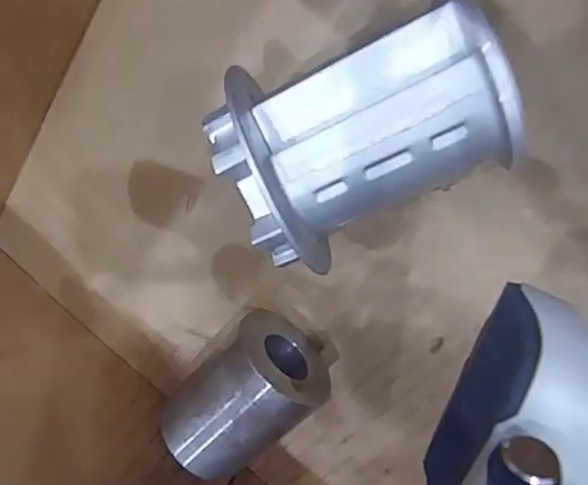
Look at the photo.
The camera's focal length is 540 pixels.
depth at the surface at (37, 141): 19 cm
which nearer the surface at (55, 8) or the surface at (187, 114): the surface at (55, 8)
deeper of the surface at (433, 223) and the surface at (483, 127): the surface at (433, 223)
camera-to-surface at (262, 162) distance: 13 cm
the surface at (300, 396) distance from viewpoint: 17 cm
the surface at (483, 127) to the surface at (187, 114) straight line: 9 cm
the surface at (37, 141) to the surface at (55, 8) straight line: 6 cm
